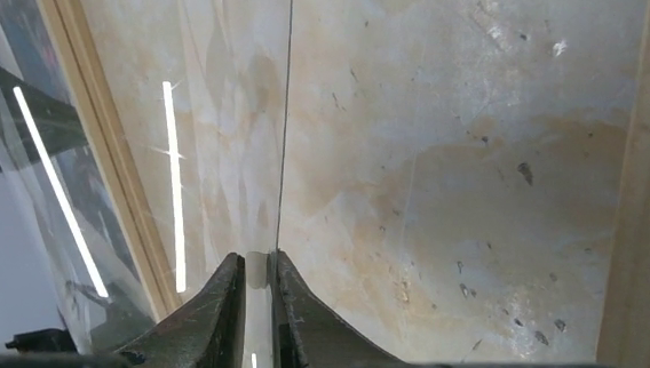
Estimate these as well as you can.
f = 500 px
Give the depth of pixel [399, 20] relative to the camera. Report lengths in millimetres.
114

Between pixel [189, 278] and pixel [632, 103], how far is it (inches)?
12.1

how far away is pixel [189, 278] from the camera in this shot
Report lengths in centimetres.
34.3

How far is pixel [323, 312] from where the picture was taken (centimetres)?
9.6

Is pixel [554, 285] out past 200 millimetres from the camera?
No

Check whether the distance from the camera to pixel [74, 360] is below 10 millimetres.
No

